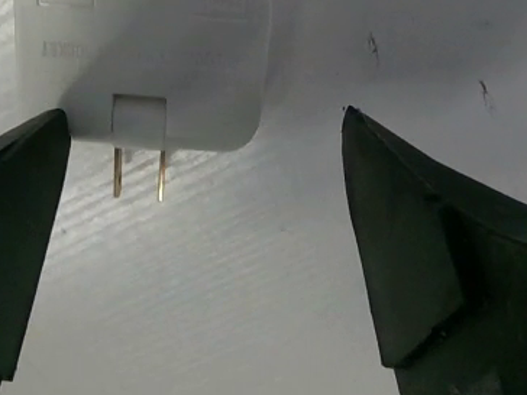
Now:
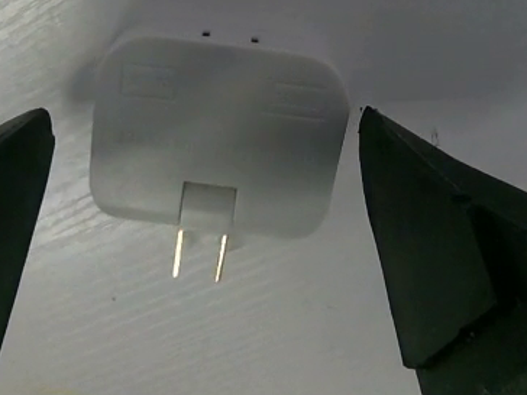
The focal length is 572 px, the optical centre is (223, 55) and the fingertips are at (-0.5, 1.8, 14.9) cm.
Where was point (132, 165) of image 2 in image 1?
[59, 80]
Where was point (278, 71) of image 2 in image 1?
out of view
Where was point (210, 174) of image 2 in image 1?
[138, 84]
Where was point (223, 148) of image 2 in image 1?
[148, 56]
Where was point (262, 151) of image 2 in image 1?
[188, 56]
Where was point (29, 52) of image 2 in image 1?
out of view
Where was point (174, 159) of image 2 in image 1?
[100, 71]
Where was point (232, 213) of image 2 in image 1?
[164, 126]
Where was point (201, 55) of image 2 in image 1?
out of view
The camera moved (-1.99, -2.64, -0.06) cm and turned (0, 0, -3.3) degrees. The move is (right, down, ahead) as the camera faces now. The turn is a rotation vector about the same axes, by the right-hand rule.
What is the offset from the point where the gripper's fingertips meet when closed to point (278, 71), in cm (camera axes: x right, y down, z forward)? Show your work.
Match in image 1: out of view, so can't triangulate
Depth by eye ≈ 14.1 cm
Right of the camera = (x − centre x) × depth ÷ focal length = (278 − 223) × 14.1 ÷ 572 = 1.4 cm
Down from the camera = (y − centre y) × depth ÷ focal length = (71 − 55) × 14.1 ÷ 572 = 0.4 cm
Offset = (right, down, depth) − fingertips = (1.4, 0.4, 14.1) − (-0.5, 1.8, 14.9) = (1.9, -1.4, -0.8) cm
Between the fingers? maybe
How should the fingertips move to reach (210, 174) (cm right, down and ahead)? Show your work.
Match in image 1: (138, 84)
Lens distortion: small
With the camera's turn undone = (138, 84) rotated by (0, 0, 3.3) degrees = (136, 79)
Disparity in y = 79 − 174 = -95 px
Pixels from centre = 79 − 55 = 24 px
Depth = (focal length × move down − pixels from centre × move ahead) ÷ disparity = (572 × (-2.64) − 24 × (-0.06)) ÷ (-95) = (-1510.08 − (-1.44)) ÷ (-95) = -1508.64 ÷ (-95) = 15.9 cm
Right of the camera = (x − centre x) × depth ÷ focal length = (210 − 223) × 15.9 ÷ 572 = -0.4 cm
Down from the camera = (y − centre y) × depth ÷ focal length = (174 − 55) × 15.9 ÷ 572 = 3.3 cm
Offset = (right, down, depth) − fingertips = (-0.4, 3.3, 15.9) − (-0.5, 1.8, 14.9) = (0.1, 1.5, 1.0) cm
Between the fingers? maybe
